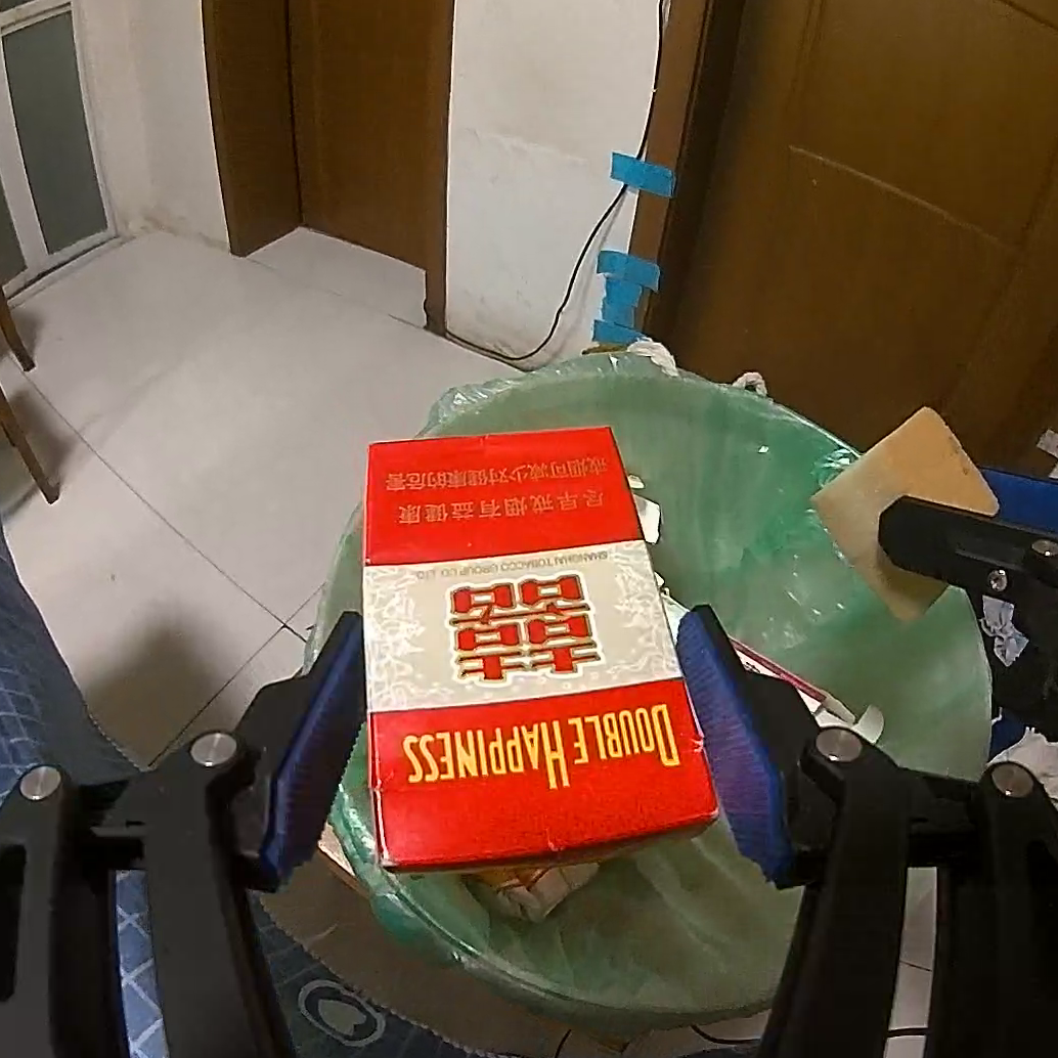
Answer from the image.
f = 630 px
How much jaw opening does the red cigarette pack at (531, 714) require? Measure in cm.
5.5cm.
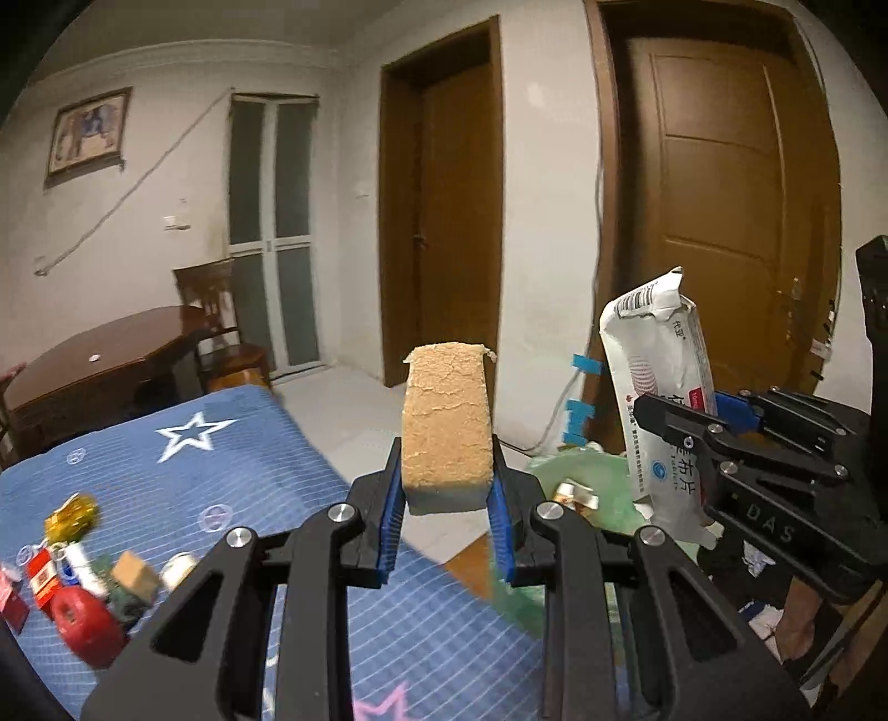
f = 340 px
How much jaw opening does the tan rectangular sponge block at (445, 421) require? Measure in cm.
2.8cm.
